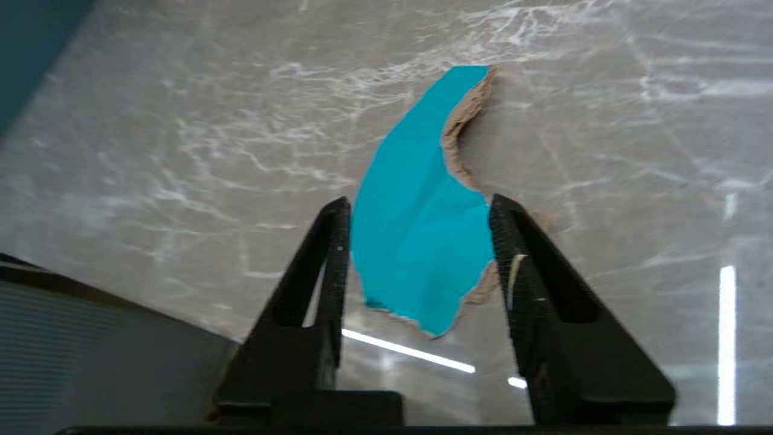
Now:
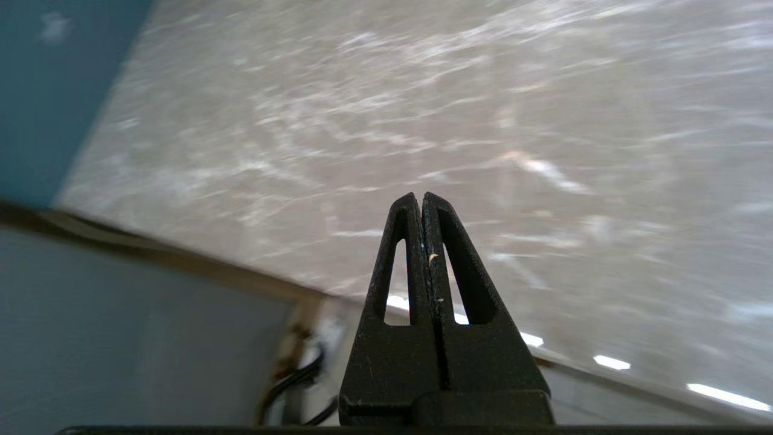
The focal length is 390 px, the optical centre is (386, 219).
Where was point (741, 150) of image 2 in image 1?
[647, 203]
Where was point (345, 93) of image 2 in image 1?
[270, 122]
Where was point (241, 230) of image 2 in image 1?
[147, 267]
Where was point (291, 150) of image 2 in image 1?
[210, 181]
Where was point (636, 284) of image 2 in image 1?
hidden
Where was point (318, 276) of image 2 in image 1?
[223, 322]
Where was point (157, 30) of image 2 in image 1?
[85, 44]
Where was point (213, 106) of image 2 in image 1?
[134, 128]
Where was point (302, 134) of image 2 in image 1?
[223, 164]
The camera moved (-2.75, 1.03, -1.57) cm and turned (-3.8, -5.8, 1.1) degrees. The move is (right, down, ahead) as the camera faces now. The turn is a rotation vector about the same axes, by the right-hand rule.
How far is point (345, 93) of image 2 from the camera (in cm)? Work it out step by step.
Match in image 1: (270, 122)
Lens distortion: small
With the camera's turn undone = (270, 122) rotated by (3.8, 5.8, -1.1) degrees = (308, 99)
Disparity in x = 308 − 345 = -37 px
Pixels from centre = 308 − 386 = -78 px
Depth = (focal length × move right − pixels from centre × move ahead) ÷ disparity = (390 × (-2.75) − (-78) × (-1.57)) ÷ (-37) = (-1072.5 − 122.46) ÷ (-37) = -1194.96 ÷ (-37) = 32.3 cm
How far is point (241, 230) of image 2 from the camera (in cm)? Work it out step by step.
Match in image 1: (147, 267)
Lens distortion: small
With the camera's turn undone = (147, 267) rotated by (3.8, 5.8, -1.1) degrees = (200, 243)
Disparity in x = 200 − 241 = -41 px
Pixels from centre = 200 − 386 = -186 px
Depth = (focal length × move right − pixels from centre × move ahead) ÷ disparity = (390 × (-2.75) − (-186) × (-1.57)) ÷ (-41) = (-1072.5 − 292.02) ÷ (-41) = -1364.52 ÷ (-41) = 33.3 cm
